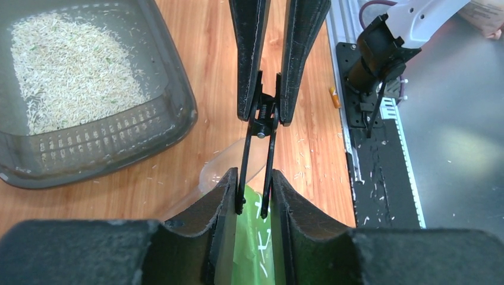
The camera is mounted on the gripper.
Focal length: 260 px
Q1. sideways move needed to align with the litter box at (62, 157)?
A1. Left: 23.8 cm

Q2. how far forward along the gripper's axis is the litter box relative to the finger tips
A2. Approx. 10.3 cm

